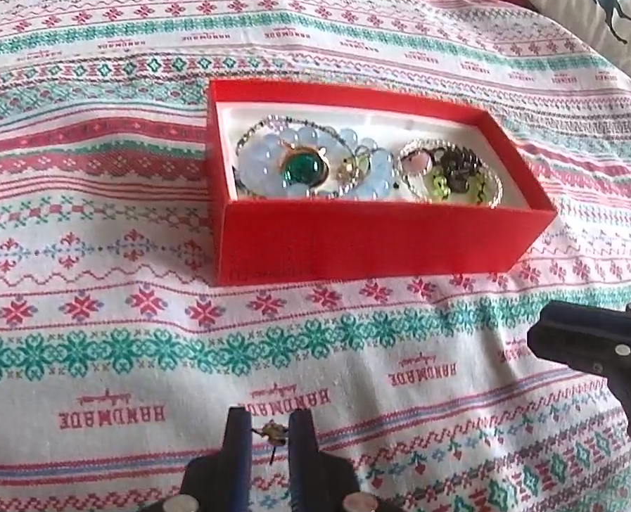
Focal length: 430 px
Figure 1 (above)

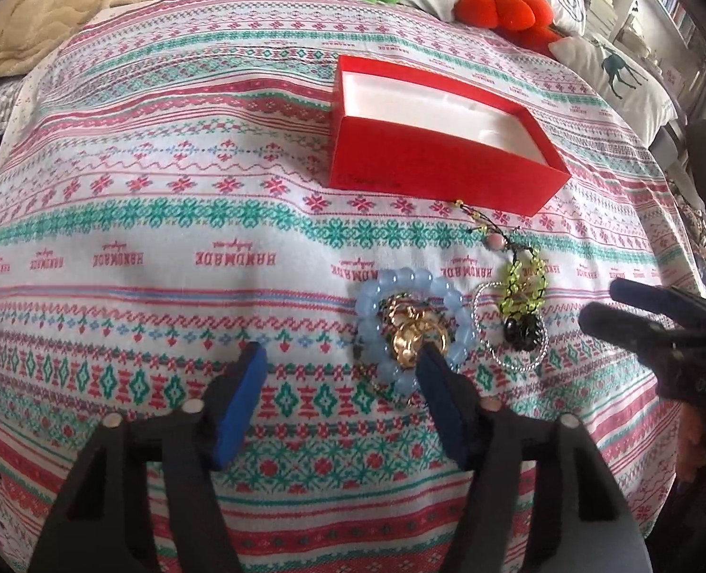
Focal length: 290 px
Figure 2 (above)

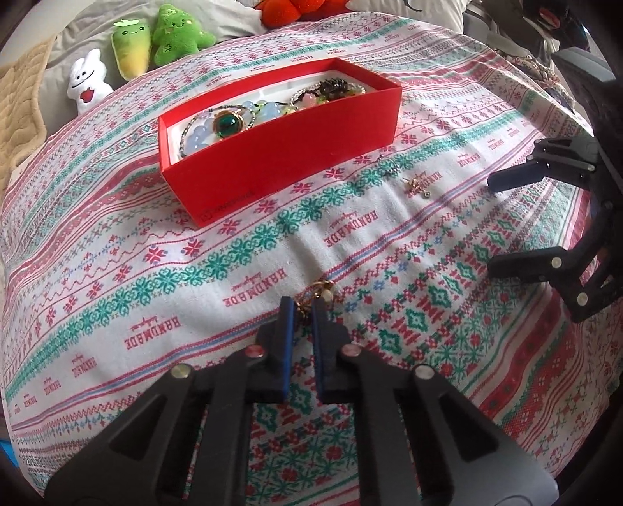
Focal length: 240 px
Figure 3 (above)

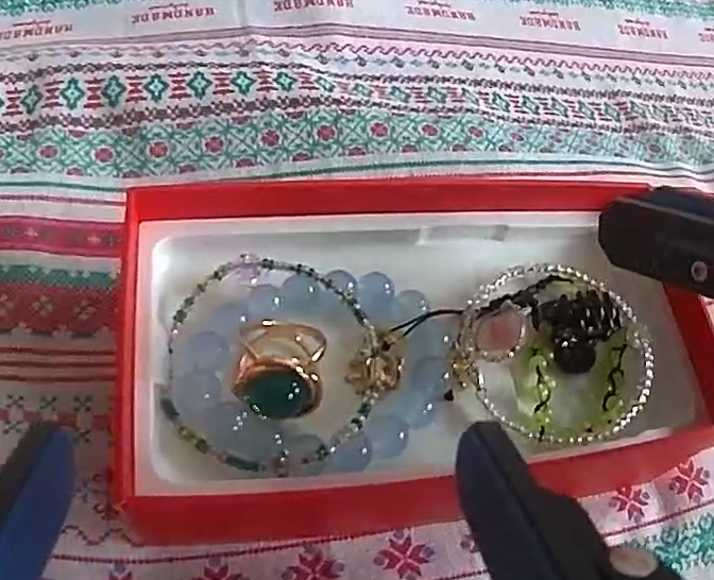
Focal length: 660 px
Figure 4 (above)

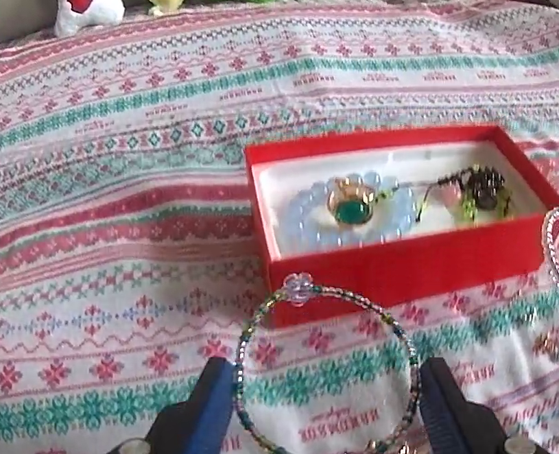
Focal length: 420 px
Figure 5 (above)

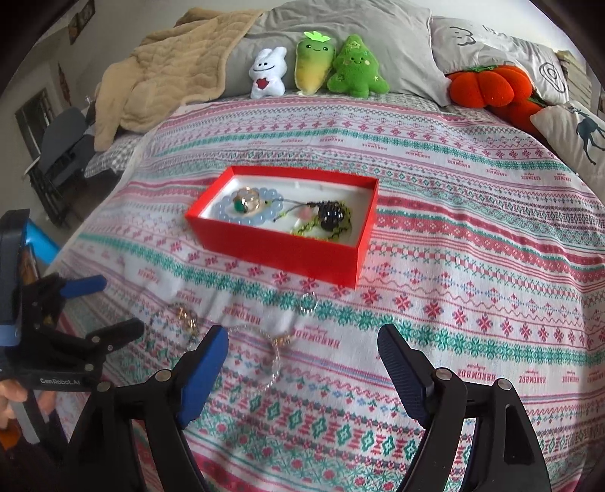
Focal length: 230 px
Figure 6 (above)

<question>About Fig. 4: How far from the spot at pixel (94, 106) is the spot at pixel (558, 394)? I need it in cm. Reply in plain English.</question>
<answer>Measured point to point, the spot at pixel (558, 394) and the spot at pixel (94, 106) are 20.4 cm apart.</answer>
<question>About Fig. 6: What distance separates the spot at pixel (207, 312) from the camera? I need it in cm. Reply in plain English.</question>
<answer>The z-distance from the camera to the spot at pixel (207, 312) is 20.5 cm.</answer>
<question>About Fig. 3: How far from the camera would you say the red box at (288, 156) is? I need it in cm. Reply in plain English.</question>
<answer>Looking through the camera, the red box at (288, 156) is about 14.8 cm away.</answer>
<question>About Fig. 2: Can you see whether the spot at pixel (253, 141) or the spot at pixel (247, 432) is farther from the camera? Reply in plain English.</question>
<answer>Of the pair the spot at pixel (253, 141) and the spot at pixel (247, 432), the one farther out is the spot at pixel (253, 141).</answer>
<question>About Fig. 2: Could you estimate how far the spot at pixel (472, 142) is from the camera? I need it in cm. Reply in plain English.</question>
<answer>The estimated depth of the spot at pixel (472, 142) from the camera is 14.5 cm.</answer>
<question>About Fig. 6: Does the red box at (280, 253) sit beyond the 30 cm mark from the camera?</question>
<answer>no</answer>
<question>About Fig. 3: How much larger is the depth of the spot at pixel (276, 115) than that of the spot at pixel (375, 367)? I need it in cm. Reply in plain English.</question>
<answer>The spot at pixel (276, 115) is more remote from the camera than the spot at pixel (375, 367) by 8.7 cm.</answer>
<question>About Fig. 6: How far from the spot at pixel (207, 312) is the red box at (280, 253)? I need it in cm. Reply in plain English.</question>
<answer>The red box at (280, 253) and the spot at pixel (207, 312) are 9.0 cm apart.</answer>
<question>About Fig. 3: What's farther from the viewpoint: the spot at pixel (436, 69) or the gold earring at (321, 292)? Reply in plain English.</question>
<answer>Between the spot at pixel (436, 69) and the gold earring at (321, 292), the object deeper in the scene is the spot at pixel (436, 69).</answer>
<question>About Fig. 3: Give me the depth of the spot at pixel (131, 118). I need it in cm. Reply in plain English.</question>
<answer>Seen from the camera, the spot at pixel (131, 118) lies at a depth of 25.7 cm.</answer>
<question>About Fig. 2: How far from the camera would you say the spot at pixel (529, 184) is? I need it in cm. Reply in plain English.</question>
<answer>The distance between the lens and the spot at pixel (529, 184) is 17.4 cm.</answer>
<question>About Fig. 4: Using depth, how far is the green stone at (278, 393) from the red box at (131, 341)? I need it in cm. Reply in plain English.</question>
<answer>The distance of the green stone at (278, 393) from the red box at (131, 341) is about 4.0 cm.</answer>
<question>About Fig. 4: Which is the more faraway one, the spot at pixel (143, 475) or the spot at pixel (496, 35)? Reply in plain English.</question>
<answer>Ranking the spot at pixel (143, 475) and the spot at pixel (496, 35) by depth, the farther comes out as the spot at pixel (496, 35).</answer>
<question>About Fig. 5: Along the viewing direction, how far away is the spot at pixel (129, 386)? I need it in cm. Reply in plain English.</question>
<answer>The spot at pixel (129, 386) is at a depth of 18.0 cm.</answer>
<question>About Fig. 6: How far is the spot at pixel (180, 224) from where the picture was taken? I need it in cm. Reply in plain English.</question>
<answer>The distance between the camera and the spot at pixel (180, 224) comes out to 26.8 cm.</answer>
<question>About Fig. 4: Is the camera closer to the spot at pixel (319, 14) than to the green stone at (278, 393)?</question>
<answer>no</answer>
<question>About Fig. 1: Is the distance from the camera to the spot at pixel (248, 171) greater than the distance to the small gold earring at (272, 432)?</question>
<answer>yes</answer>
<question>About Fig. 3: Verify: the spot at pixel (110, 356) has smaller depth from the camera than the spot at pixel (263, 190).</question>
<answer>yes</answer>
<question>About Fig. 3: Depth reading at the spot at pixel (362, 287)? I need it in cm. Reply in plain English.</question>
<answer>The spot at pixel (362, 287) has a depth from the camera of 12.2 cm.</answer>
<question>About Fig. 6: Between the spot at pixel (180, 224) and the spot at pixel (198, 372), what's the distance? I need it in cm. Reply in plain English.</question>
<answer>A string stretched from the spot at pixel (180, 224) to the spot at pixel (198, 372) would measure 24.5 cm.</answer>
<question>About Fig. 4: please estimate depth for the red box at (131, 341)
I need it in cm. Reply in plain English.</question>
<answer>From where the picture was taken, the red box at (131, 341) is about 16.0 cm away.</answer>
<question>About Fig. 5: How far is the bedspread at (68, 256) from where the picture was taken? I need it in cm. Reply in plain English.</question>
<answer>The bedspread at (68, 256) sits 23.9 cm from the camera.</answer>
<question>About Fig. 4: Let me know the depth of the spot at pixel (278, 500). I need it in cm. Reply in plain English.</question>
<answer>The camera is separated from the spot at pixel (278, 500) by 14.1 cm.</answer>
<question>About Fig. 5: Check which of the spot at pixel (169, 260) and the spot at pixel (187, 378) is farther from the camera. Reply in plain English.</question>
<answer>Of the spot at pixel (169, 260) and the spot at pixel (187, 378), the one with the larger depth is the spot at pixel (169, 260).</answer>
